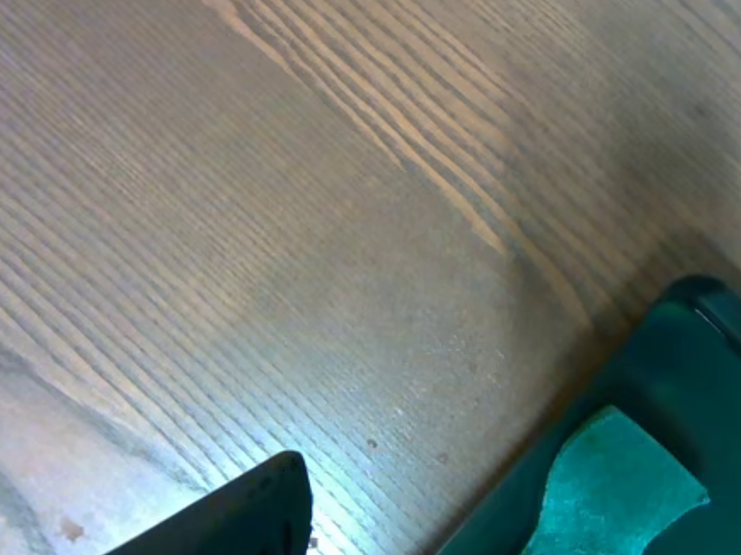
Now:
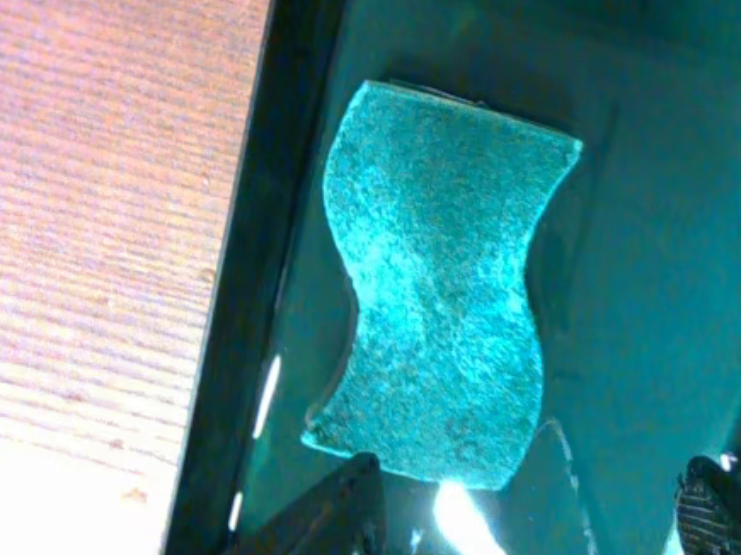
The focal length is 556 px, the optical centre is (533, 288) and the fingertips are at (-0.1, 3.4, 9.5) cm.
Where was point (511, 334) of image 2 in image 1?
out of view
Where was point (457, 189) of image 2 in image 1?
[640, 489]
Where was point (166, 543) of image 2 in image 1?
out of view
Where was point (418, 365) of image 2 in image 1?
out of view
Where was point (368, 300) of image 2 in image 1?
[549, 527]
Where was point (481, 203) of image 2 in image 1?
[647, 503]
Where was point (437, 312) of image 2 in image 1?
out of view
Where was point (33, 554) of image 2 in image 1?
out of view
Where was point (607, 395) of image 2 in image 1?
out of view
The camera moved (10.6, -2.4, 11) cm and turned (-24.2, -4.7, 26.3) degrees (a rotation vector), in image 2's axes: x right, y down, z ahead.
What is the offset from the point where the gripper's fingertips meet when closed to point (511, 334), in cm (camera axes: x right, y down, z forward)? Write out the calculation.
In image 1: out of view, so can't triangulate
Depth ≈ 17.6 cm
Right of the camera = (x - centre x) · depth / focal length = (511 - 533) · 17.6 / 556 = -0.7 cm
Down from the camera = (y - centre y) · depth / focal length = (334 - 288) · 17.6 / 556 = 1.5 cm
From the fingertips = (right, down, depth) - fingertips = (-0.7, 1.5, 17.6) - (-0.1, 3.4, 9.5) = (-0.6, -1.9, 8.1) cm
Between the fingers? no
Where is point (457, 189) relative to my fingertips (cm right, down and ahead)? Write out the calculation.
In image 1: (640, 489)
Lens distortion: small
Corrected for the turn = (640, 489) rotated by (24.2, 4.7, -26.3) degrees = (707, 179)
Shift in x = 707 - 457 = 250 px
Pixels from centre = 707 - 533 = 174 px
Depth = (focal length · move right - pixels from centre · move ahead) / shift = (556 · 10.6 - 174 · 11) / 250 = (5893.6 - 1914) / 250 = 3979.6 / 250 = 15.9 cm
Right of the camera = (x - centre x) · depth / focal length = (457 - 533) · 15.9 / 556 = -2.2 cm
Down from the camera = (y - centre y) · depth / focal length = (189 - 288) · 15.9 / 556 = -2.8 cm
From the fingertips = (right, down, depth) - fingertips = (-2.2, -2.8, 15.9) - (-0.1, 3.4, 9.5) = (-2.1, -6.2, 6.4) cm
Between the fingers? no
